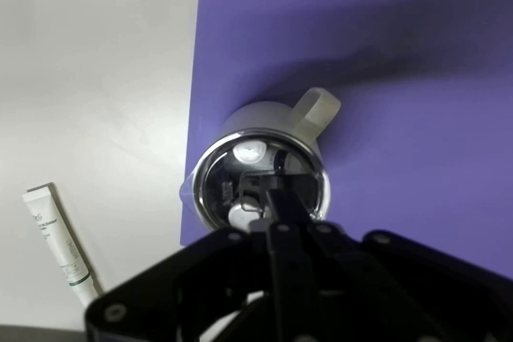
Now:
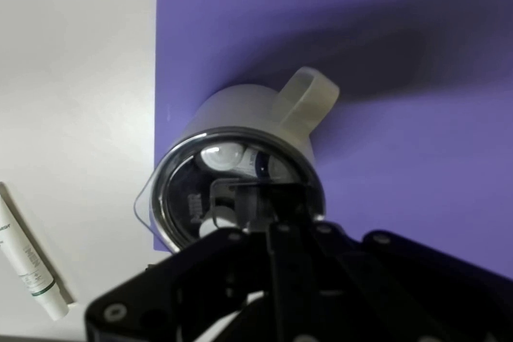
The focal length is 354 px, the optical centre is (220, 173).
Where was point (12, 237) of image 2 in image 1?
[57, 231]
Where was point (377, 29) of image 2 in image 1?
[373, 57]
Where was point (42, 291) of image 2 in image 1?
[78, 281]
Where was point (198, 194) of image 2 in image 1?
[230, 182]
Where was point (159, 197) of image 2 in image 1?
[199, 184]
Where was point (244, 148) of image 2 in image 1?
[267, 145]
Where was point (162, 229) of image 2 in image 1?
[199, 211]
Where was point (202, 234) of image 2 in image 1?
[229, 217]
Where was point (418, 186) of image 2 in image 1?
[412, 189]
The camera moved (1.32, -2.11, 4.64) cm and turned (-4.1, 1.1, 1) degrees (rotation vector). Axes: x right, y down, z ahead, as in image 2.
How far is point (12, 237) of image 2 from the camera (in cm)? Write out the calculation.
In image 1: (57, 231)
Lens distortion: small
Without the rotation = (57, 231) rotated by (4.1, -1.1, -1) degrees = (51, 209)
Shift in x = 51 - 12 = 39 px
Pixels from centre = 51 - 220 = -169 px
Depth = (focal length * move right - pixels from centre * move ahead) / shift = (354 * 1.32 - (-169) * 4.64) / 39 = (467.28 - (-784.16)) / 39 = 1251.44 / 39 = 32.1 cm
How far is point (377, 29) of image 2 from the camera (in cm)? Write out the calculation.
In image 1: (373, 57)
Lens distortion: small
Without the rotation = (373, 57) rotated by (4.1, -1.1, -1) degrees = (367, 27)
Shift in x = 367 - 377 = -10 px
Pixels from centre = 367 - 220 = 147 px
Depth = (focal length * move right - pixels from centre * move ahead) / shift = (354 * 1.32 - 147 * 4.64) / (-10) = (467.28 - 682.08) / (-10) = -214.8 / (-10) = 21.5 cm
